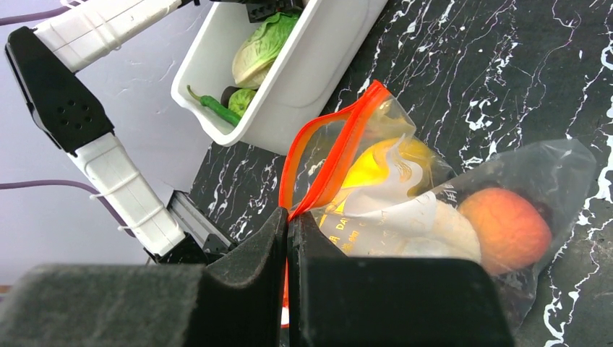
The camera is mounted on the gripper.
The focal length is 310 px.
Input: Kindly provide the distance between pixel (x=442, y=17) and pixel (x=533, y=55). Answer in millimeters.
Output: 144
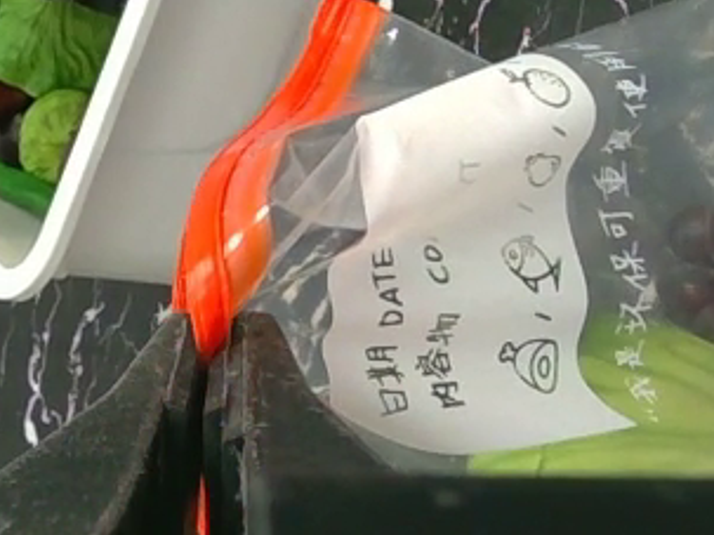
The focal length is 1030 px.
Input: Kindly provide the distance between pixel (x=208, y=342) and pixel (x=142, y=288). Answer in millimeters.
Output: 585
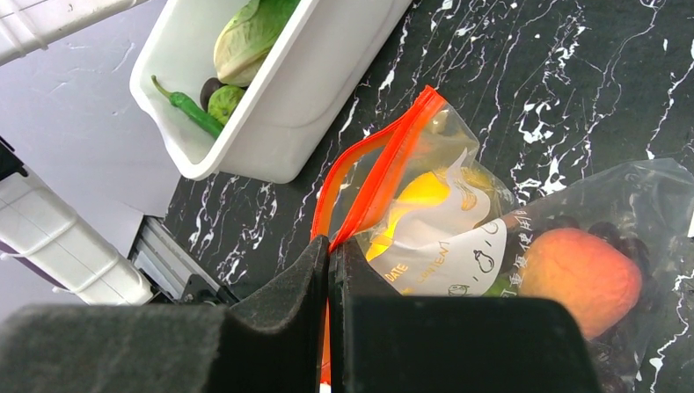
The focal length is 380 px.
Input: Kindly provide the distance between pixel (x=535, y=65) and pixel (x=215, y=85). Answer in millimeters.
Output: 463
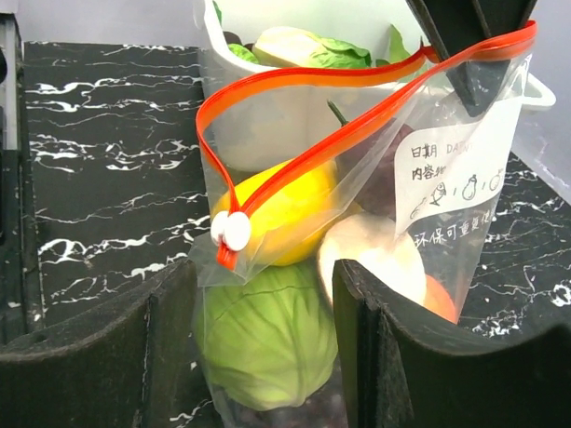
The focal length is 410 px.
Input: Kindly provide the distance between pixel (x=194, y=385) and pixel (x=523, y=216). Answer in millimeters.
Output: 493
